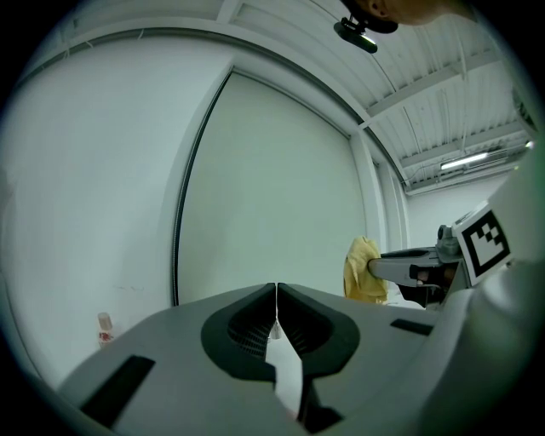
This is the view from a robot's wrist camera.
please estimate depth for pixel (245, 125)
Reply in plain English.
Around 67.4 centimetres.
What's the distance to pixel (237, 307) from the camera position? Reply in plain English.
Approximately 6.3 centimetres.
How far off is pixel (252, 101) from whoever took this picture? Reply in plain English.
I'd say 73.8 centimetres.
Estimate the camera's range to pixel (258, 205). Reply in plain English.
Close to 63.2 centimetres.
Check: pixel (312, 276) nearer than 30 centimetres to camera? (Y/N)
N
If I'm looking through this camera, how far away is pixel (247, 265)? Reply in plain English.
Estimated at 55.3 centimetres.
distance from camera to pixel (341, 189)? Reply in plain English.
Maybe 104.4 centimetres.
